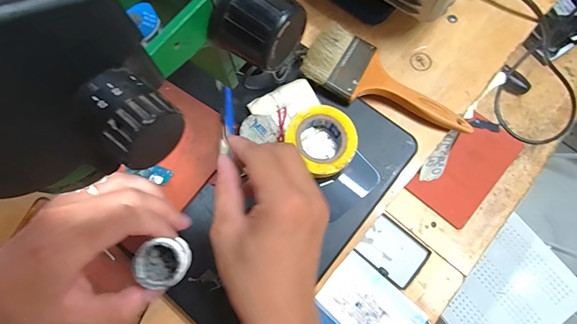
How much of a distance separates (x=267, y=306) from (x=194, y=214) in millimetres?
130

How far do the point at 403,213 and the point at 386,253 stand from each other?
3.61 inches

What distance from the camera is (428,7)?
1.051ft

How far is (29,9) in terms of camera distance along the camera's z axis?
99mm

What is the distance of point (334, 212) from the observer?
0.307 meters

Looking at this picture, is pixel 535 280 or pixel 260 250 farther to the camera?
pixel 535 280

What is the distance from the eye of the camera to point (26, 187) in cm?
15.6

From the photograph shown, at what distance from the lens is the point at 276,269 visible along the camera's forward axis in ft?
0.695

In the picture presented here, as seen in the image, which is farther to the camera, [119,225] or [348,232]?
[348,232]

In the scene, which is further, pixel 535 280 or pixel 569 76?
pixel 535 280

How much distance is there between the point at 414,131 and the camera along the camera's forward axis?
0.351 meters

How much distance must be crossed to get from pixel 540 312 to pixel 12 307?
110.8cm

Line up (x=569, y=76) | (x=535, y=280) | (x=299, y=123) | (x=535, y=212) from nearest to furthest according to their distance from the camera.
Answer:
(x=299, y=123)
(x=569, y=76)
(x=535, y=280)
(x=535, y=212)

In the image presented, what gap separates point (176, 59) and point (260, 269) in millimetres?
139

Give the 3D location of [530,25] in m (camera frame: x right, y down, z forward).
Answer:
(0.270, -0.153, 0.374)

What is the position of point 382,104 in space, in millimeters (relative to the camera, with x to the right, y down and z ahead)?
(99, -61, 354)

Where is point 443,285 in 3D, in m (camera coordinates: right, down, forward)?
(0.307, 0.245, 0.663)

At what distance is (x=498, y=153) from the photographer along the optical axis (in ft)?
2.374

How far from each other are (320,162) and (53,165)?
0.648 ft

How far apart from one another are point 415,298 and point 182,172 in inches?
21.74

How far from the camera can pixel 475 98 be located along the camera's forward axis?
359mm

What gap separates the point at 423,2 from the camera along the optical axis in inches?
12.52

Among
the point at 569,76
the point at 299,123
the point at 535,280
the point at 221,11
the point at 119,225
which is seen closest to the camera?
the point at 221,11
